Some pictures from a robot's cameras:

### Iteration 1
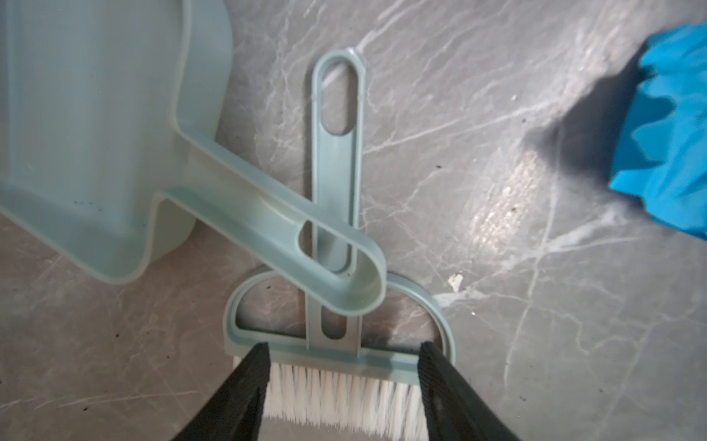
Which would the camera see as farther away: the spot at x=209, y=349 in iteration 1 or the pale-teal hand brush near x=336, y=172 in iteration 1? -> Of the pair the spot at x=209, y=349 in iteration 1 and the pale-teal hand brush near x=336, y=172 in iteration 1, the one farther out is the spot at x=209, y=349 in iteration 1.

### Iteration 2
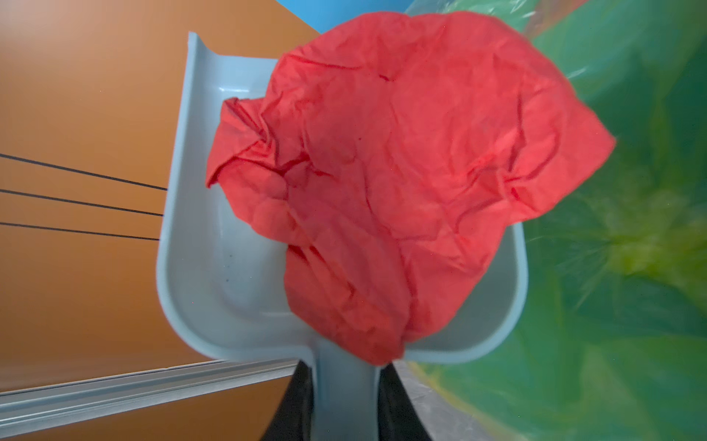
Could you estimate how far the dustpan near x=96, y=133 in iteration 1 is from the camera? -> The dustpan near x=96, y=133 in iteration 1 sits 11 cm from the camera.

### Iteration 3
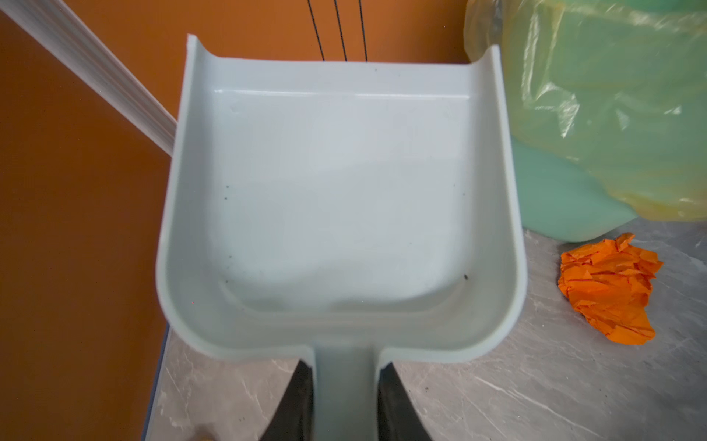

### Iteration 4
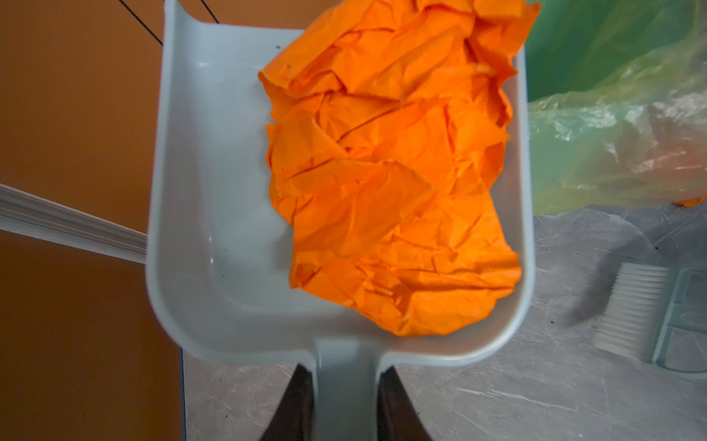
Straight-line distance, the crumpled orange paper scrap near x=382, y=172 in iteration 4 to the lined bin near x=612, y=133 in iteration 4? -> A straight line from the crumpled orange paper scrap near x=382, y=172 in iteration 4 to the lined bin near x=612, y=133 in iteration 4 would be 14 cm long.
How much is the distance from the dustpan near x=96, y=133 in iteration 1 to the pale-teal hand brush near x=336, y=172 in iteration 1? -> Taking depth into account, the dustpan near x=96, y=133 in iteration 1 and the pale-teal hand brush near x=336, y=172 in iteration 1 are 11 cm apart.
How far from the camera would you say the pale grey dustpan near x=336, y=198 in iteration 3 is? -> Along the camera's viewing axis, the pale grey dustpan near x=336, y=198 in iteration 3 is 11 cm out.
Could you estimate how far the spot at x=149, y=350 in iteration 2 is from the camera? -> The spot at x=149, y=350 in iteration 2 is at a depth of 44 cm.
